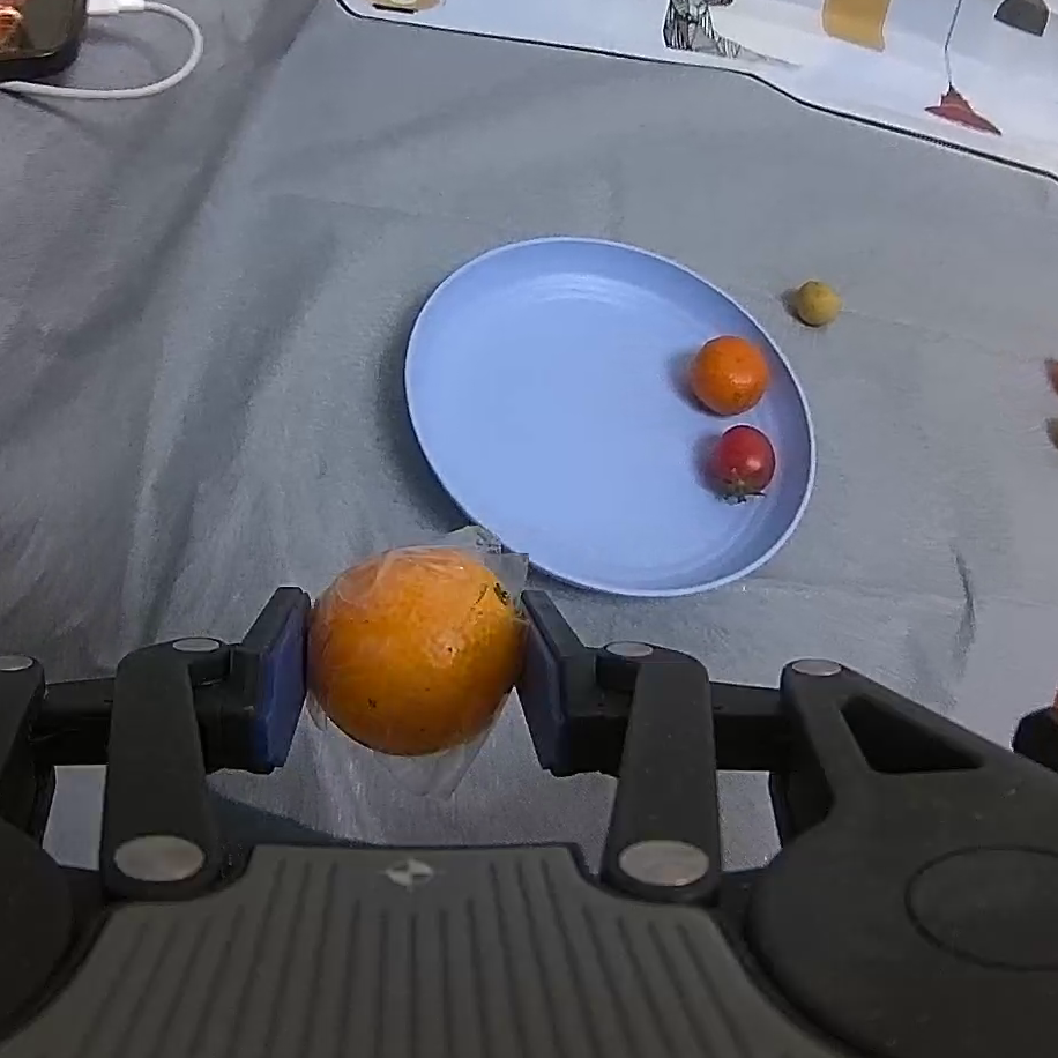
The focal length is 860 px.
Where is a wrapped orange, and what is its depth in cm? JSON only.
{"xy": [417, 652], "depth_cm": 12.0}
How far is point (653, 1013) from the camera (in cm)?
4.4
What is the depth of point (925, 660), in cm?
34.2
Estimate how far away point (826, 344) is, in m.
0.45
